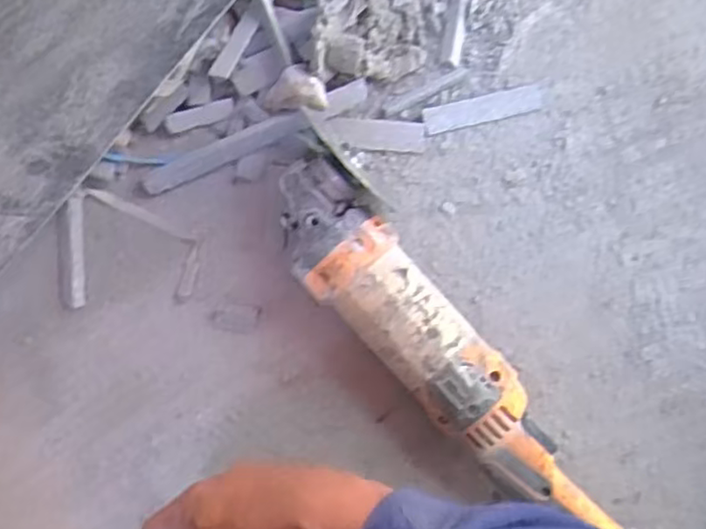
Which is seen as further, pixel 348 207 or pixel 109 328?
pixel 109 328

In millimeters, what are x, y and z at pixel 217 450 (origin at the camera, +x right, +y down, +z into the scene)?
(-105, 144, 526)

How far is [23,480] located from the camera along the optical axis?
0.524 m

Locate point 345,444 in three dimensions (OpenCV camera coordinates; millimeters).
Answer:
(-6, 137, 520)

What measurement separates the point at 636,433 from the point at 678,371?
5.8cm

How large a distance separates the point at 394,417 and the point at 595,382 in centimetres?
15.8

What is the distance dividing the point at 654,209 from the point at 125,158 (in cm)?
42.4

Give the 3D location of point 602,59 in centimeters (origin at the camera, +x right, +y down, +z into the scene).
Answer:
(20.5, -16.8, 56.1)

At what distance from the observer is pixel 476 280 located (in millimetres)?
540

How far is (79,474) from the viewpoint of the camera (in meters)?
0.525

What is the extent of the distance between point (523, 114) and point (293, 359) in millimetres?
271

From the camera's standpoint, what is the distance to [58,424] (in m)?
0.530

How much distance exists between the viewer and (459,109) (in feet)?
1.813

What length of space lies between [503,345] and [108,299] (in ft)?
1.024

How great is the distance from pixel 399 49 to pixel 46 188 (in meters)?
0.289

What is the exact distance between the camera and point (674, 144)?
0.551 m

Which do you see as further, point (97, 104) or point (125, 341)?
point (125, 341)

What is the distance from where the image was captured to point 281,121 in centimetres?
54.0

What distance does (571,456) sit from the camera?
52.3 centimetres

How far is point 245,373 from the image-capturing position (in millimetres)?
532
